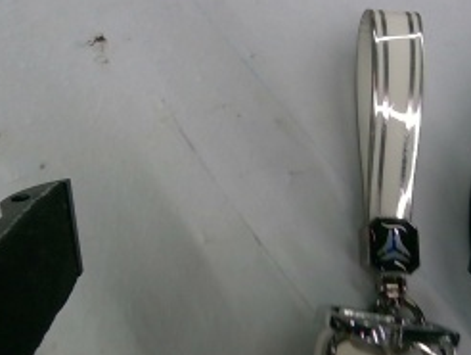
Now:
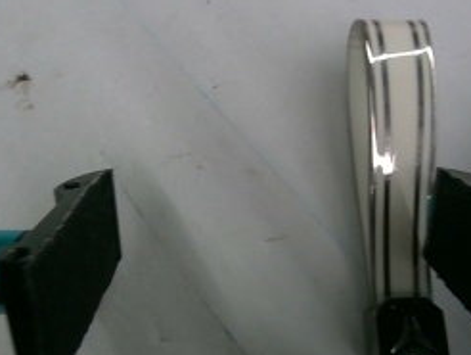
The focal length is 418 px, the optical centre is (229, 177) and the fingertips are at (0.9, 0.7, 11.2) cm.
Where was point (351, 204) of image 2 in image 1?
[354, 149]
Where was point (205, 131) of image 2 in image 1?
[244, 88]
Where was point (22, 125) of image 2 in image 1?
[99, 75]
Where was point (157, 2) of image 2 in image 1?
out of view
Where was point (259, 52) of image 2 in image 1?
[288, 31]
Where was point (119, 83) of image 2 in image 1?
[177, 47]
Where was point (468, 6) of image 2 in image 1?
[453, 6]
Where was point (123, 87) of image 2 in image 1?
[180, 51]
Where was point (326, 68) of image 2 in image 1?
[340, 46]
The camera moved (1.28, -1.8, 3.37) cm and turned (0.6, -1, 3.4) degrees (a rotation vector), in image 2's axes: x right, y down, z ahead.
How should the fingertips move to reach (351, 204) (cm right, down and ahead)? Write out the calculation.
Same point in image 1: (354, 149)
Lens distortion: small
With the camera's turn undone = (354, 149) rotated by (-0.6, 1, -3.4) degrees = (360, 146)
Shift in y = 146 - 204 = -58 px
Pixels from centre = 146 - 177 = -31 px
Depth = (focal length · move down - pixels from centre · move ahead) / shift = (418 · (-1.8) - (-31) · 3.37) / (-58) = (-752.4 - (-104.47)) / (-58) = -647.93 / (-58) = 11.2 cm
Right of the camera = (x - centre x) · depth / focal length = (351 - 229) · 11.2 / 418 = 3.3 cm
Down from the camera = (y - centre y) · depth / focal length = (204 - 177) · 11.2 / 418 = 0.7 cm
Offset = (right, down, depth) - fingertips = (3.3, 0.7, 11.2) - (0.9, 0.7, 11.2) = (2.4, 0.0, 0.0) cm
Between the fingers? maybe
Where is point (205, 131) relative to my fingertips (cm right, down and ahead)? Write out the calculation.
Same point in image 1: (244, 88)
Lens distortion: small
With the camera's turn undone = (244, 88) rotated by (-0.6, 1, -3.4) degrees = (246, 92)
Shift in x = 246 - 205 = 41 px
Pixels from centre = 246 - 229 = 17 px
Depth = (focal length · move right - pixels from centre · move ahead) / shift = (418 · 1.28 - 17 · 3.37) / 41 = (535.04 - 57.29) / 41 = 477.75 / 41 = 11.7 cm
Right of the camera = (x - centre x) · depth / focal length = (205 - 229) · 11.7 / 418 = -0.7 cm
Down from the camera = (y - centre y) · depth / focal length = (131 - 177) · 11.7 / 418 = -1.3 cm
Offset = (right, down, depth) - fingertips = (-0.7, -1.3, 11.7) - (0.9, 0.7, 11.2) = (-1.6, -2.0, 0.5) cm
Between the fingers? maybe
